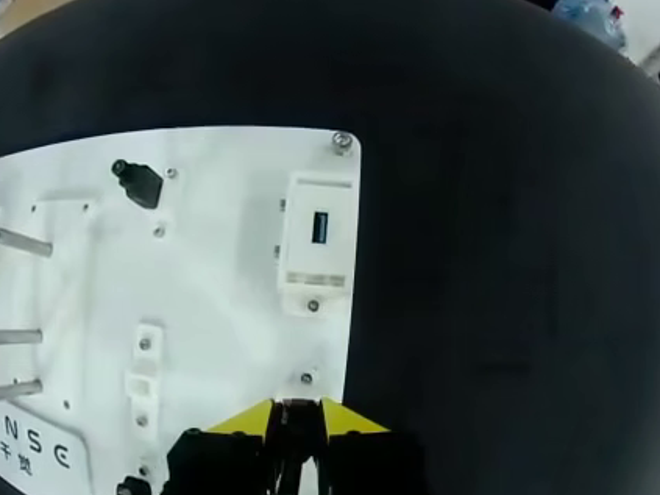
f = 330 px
depth of the spot at (61, 364)
A) 6 centimetres
B) 13 centimetres
B
Any idea how far the spot at (426, 350) is from the spot at (535, 153)?
A) 8 centimetres
B) 23 centimetres
C) 40 centimetres
D) 14 centimetres
D
I want the one farther from the camera, the spot at (340, 8) or the spot at (53, 217).
A) the spot at (340, 8)
B) the spot at (53, 217)
A
